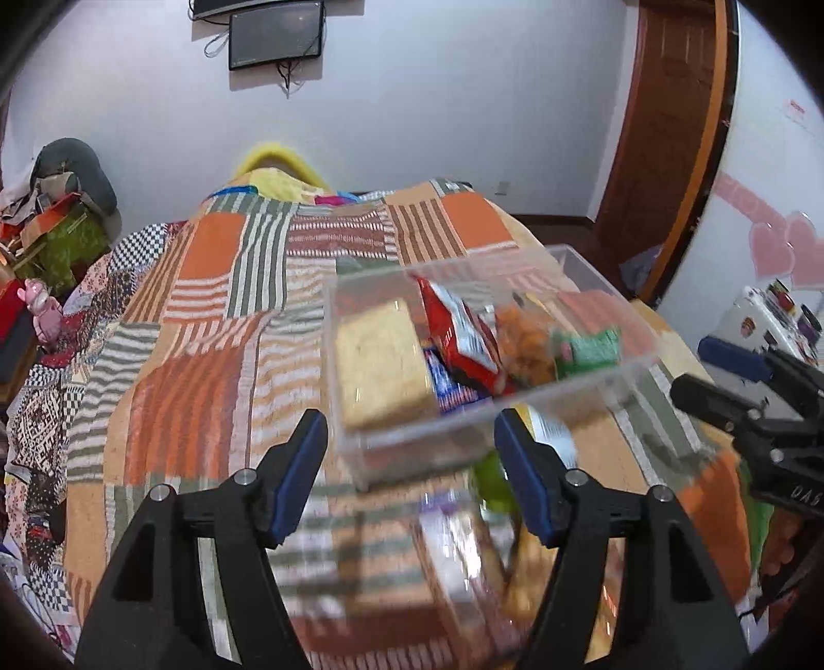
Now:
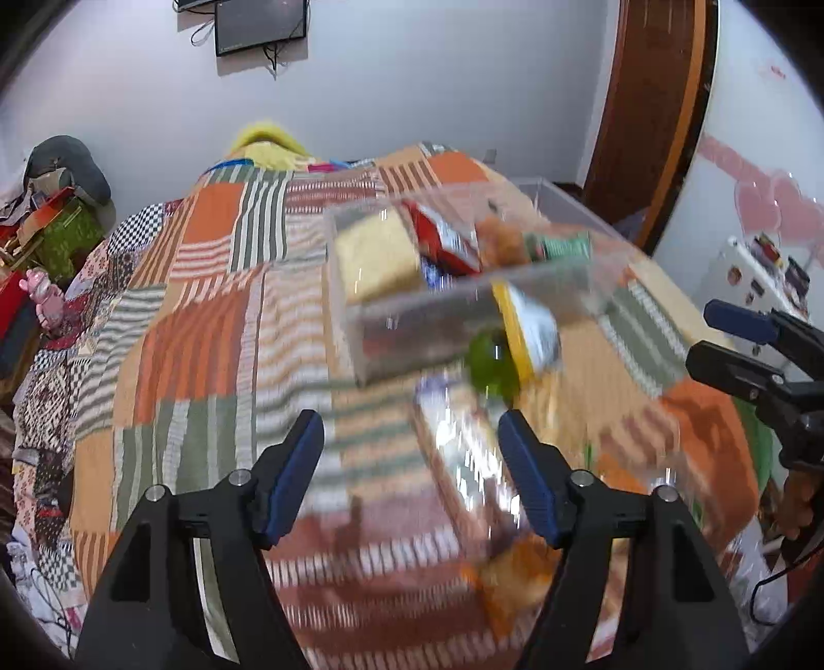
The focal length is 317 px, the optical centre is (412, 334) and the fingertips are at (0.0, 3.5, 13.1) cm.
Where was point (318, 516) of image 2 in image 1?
[314, 620]
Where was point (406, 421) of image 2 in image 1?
[407, 536]
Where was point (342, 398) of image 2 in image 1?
[339, 504]
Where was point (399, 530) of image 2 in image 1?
[395, 639]
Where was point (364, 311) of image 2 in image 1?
[366, 442]
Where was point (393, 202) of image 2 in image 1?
[401, 269]
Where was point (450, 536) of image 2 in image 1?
[444, 647]
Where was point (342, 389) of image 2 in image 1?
[340, 495]
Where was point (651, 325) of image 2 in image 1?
[669, 419]
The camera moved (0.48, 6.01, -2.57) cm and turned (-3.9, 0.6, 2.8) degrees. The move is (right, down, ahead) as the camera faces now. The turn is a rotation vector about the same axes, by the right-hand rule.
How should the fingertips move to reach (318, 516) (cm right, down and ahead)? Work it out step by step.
Same point in image 1: (314, 620)
Lens distortion: too large to triangulate
Depth ≈ 16.7 cm
Right of the camera ≈ -5.9 cm
Down from the camera ≈ 11.3 cm
From the fingertips = (right, down, depth) - fingertips = (-5.9, 11.3, 16.7) - (0.0, 3.5, 13.1) = (-5.9, 7.8, 3.6) cm
Between the fingers? no
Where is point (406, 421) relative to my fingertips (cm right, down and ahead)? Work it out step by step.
Same point in image 1: (407, 536)
Lens distortion: too large to triangulate
Depth ≈ 21.2 cm
Right of the camera ≈ -0.4 cm
Down from the camera ≈ 6.0 cm
From the fingertips = (right, down, depth) - fingertips = (-0.4, 6.0, 21.2) - (0.0, 3.5, 13.1) = (-0.4, 2.5, 8.1) cm
Between the fingers? no
